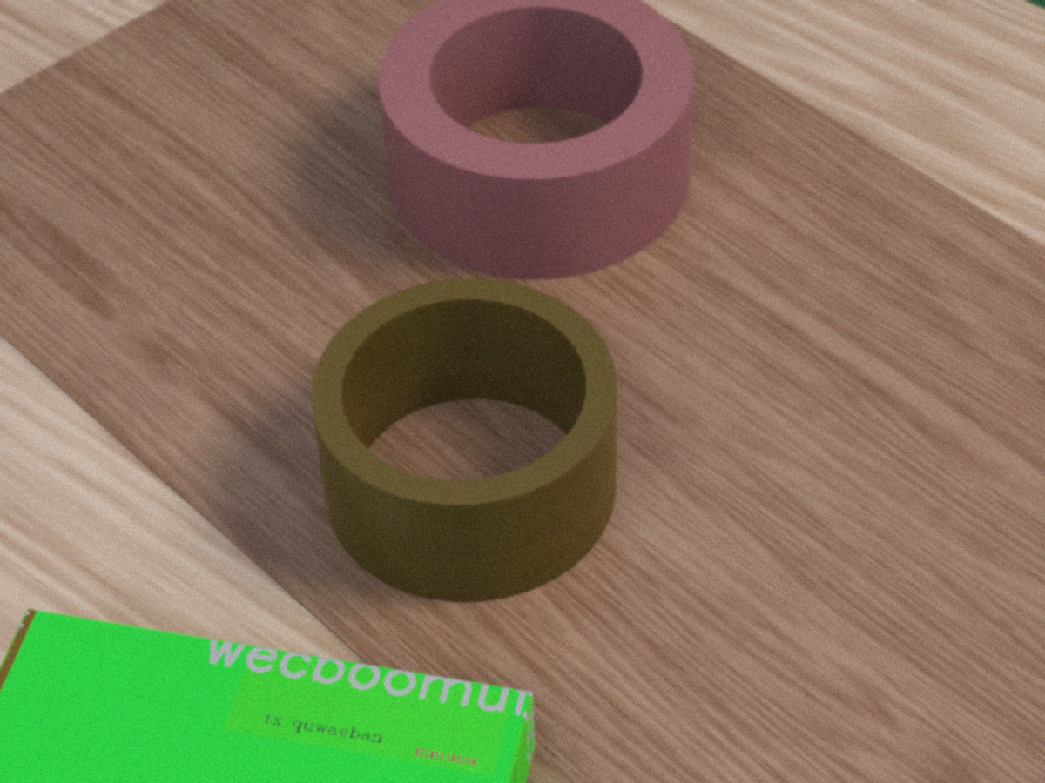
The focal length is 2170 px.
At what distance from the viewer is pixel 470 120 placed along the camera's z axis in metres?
0.826

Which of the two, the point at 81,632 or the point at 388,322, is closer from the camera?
the point at 81,632

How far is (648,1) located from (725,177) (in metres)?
0.111

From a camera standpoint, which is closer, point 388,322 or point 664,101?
point 388,322

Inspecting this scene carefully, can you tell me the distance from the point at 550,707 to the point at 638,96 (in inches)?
9.10

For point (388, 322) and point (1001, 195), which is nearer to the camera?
point (388, 322)

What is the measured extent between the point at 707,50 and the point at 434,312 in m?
0.214

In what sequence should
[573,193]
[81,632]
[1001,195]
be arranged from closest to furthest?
[81,632]
[573,193]
[1001,195]

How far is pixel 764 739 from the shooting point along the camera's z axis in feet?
2.098

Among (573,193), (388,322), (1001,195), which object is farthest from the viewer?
(1001,195)

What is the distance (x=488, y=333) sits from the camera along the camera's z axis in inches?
27.92

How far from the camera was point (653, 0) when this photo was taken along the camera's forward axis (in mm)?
879

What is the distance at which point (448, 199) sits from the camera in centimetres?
75.6

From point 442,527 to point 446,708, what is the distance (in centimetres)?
6.0

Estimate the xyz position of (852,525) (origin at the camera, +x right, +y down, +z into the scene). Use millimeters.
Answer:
(105, 43, 693)

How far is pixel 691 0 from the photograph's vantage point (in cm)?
87.9

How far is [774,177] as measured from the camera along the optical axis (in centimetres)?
80.4

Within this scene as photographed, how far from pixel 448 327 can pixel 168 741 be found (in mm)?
171

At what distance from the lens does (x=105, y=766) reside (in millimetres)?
605

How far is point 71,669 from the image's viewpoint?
62.7 cm

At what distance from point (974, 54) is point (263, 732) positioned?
0.415 metres

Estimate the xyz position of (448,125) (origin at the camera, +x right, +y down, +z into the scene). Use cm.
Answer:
(-2.6, -9.2, 75.6)

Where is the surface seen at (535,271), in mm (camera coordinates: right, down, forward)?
(4, -42, 769)
